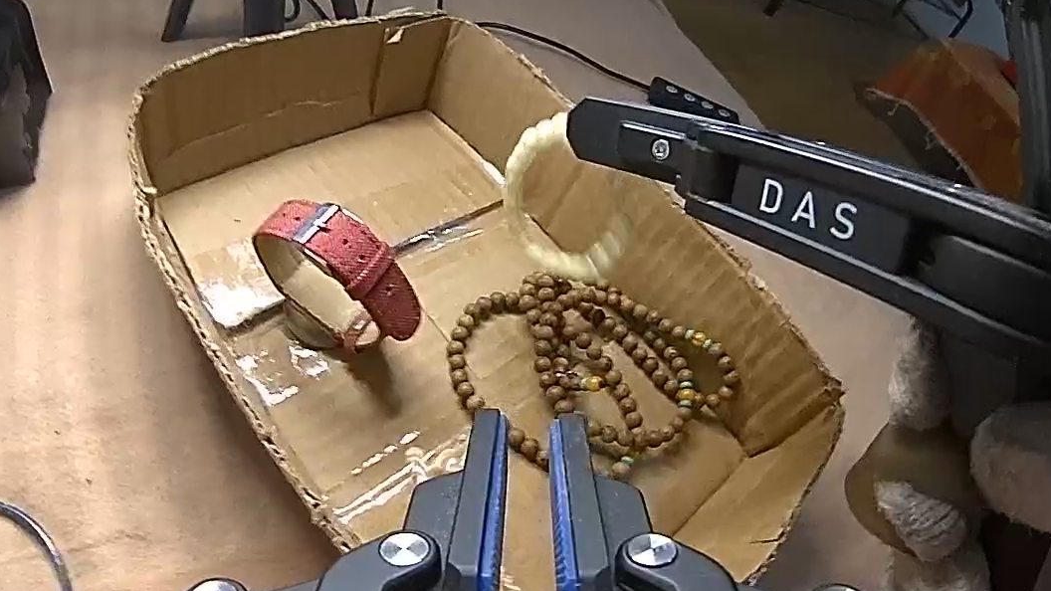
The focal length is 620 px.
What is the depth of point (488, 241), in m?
0.27
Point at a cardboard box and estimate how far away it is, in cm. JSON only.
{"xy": [398, 120], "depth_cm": 30.5}
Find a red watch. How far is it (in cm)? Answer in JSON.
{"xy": [325, 260], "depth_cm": 17.6}
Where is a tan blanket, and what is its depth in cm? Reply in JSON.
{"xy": [11, 349], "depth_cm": 17.1}
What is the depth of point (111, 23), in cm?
28.6
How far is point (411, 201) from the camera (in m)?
0.27
